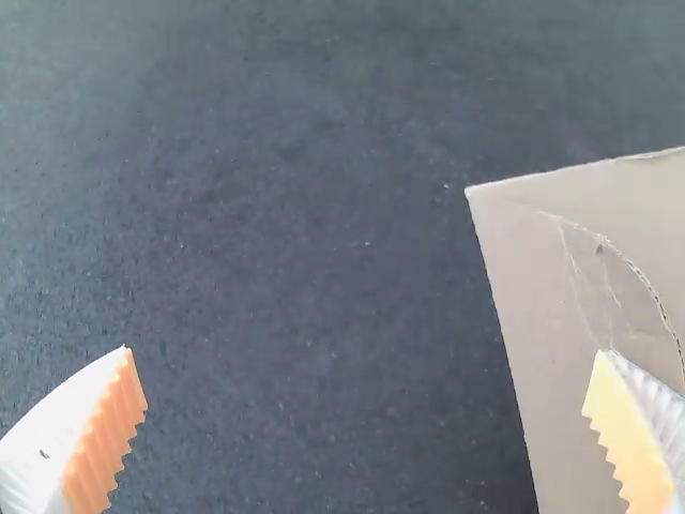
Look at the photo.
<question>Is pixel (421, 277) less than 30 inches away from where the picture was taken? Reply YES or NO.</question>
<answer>YES</answer>
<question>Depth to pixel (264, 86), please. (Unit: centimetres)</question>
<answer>It's 37.6 centimetres away.</answer>
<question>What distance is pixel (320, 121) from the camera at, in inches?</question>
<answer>14.3 inches.</answer>
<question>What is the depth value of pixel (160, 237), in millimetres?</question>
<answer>About 317 millimetres.</answer>
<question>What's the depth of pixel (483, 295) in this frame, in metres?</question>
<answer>Pixel (483, 295) sits about 0.314 metres away.</answer>
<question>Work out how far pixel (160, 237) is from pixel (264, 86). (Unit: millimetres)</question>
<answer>Just about 129 millimetres.</answer>
